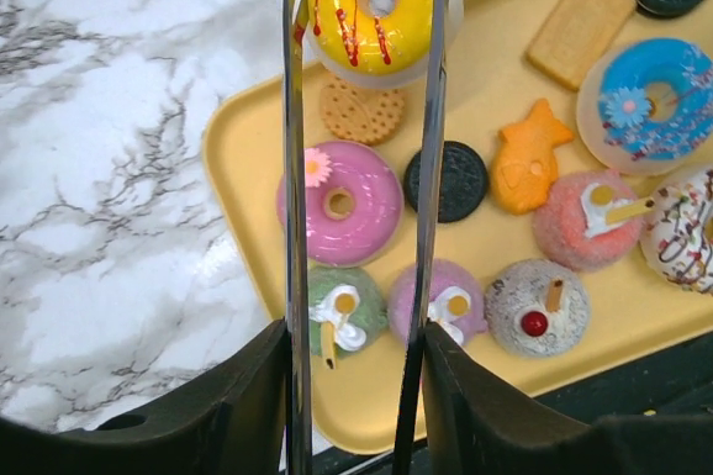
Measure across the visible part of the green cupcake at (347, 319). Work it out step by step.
Real span ≈ 4.5 cm
Edges: (346, 269), (349, 353)
Apparent span = √((349 − 346)² + (353 − 269)²) = 84 px
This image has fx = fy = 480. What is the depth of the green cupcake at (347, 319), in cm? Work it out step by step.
Distance = focal length × real span ÷ apparent span = 480 × 4.5 ÷ 84 = 25.7 cm
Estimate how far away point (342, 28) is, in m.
0.189
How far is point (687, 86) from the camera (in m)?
0.237
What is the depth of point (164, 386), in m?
0.301
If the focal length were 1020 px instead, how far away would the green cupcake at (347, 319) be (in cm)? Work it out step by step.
Distance = focal length × real span ÷ apparent span = 1020 × 4.5 ÷ 84 = 54.6 cm
